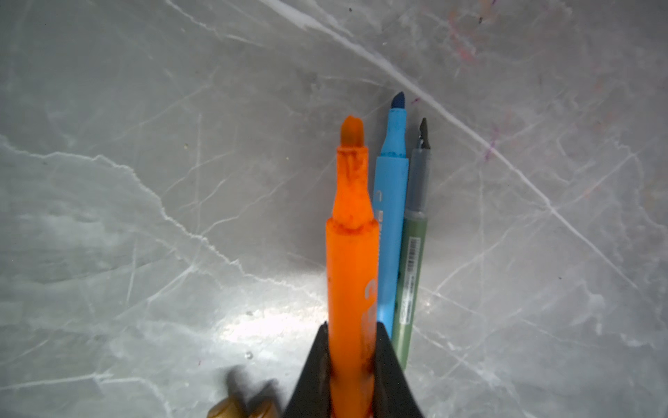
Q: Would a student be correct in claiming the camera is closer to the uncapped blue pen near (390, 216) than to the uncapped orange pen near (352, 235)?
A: no
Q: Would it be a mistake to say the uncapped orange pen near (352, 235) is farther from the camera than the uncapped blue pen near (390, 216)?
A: yes
